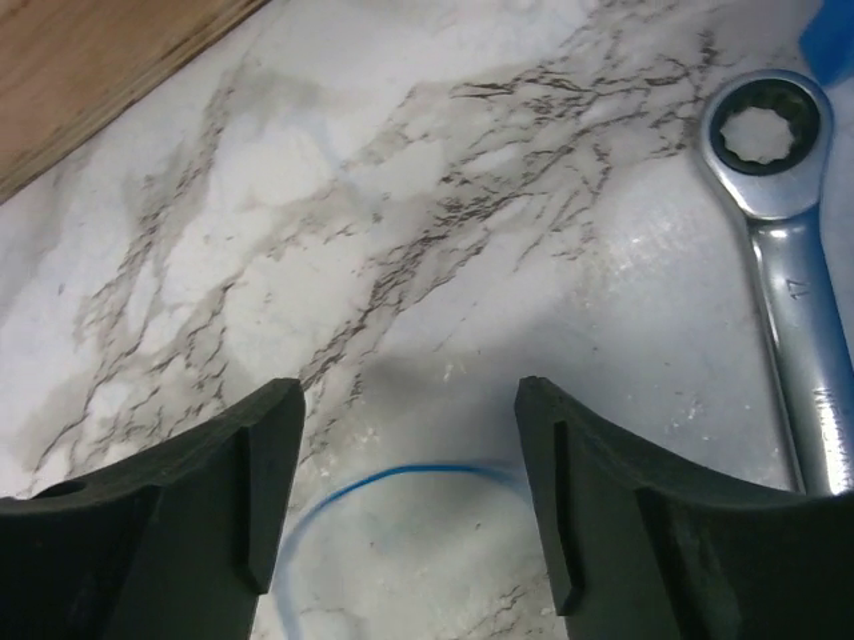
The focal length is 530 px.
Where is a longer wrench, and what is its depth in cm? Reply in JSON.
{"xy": [775, 196], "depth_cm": 13.7}
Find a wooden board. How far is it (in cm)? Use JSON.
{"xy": [78, 59], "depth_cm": 20.7}
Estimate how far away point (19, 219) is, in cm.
22.9
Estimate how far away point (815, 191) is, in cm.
13.5
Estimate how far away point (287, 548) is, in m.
0.184
